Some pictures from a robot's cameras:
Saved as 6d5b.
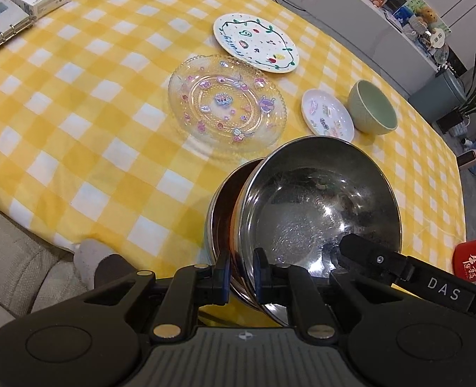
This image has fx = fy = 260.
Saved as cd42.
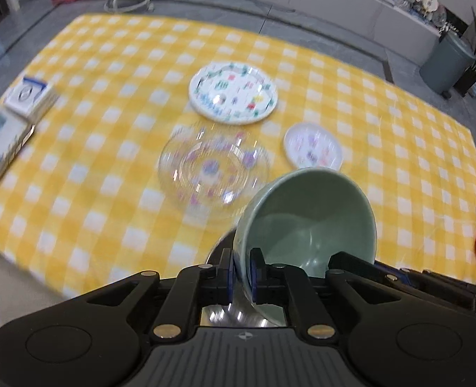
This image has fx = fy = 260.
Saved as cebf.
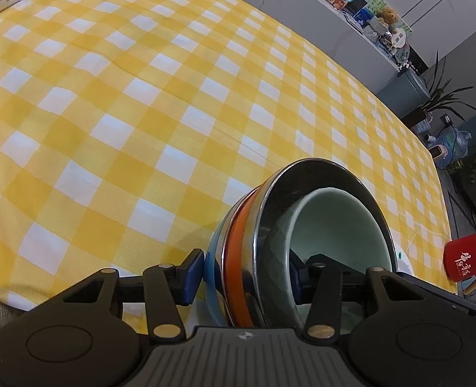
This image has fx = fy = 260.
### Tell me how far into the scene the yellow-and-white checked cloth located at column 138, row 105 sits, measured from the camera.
about 20.6 centimetres

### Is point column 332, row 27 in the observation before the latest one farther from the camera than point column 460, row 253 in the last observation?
yes

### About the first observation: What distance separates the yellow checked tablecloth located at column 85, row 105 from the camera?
about 23.5 centimetres

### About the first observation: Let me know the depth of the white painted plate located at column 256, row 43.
about 36.2 centimetres

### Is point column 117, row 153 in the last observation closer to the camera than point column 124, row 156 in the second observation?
yes

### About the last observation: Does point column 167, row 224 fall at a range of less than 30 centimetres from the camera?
yes

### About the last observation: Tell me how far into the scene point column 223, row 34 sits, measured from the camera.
about 31.7 centimetres

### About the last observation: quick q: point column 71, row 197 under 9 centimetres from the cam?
no

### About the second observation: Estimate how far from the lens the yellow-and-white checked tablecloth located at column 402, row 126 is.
about 45.5 centimetres

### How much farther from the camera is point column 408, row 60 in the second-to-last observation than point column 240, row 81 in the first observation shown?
102.4 centimetres

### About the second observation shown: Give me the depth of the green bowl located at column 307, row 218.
about 18.0 centimetres

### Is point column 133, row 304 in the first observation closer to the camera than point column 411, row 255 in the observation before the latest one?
yes

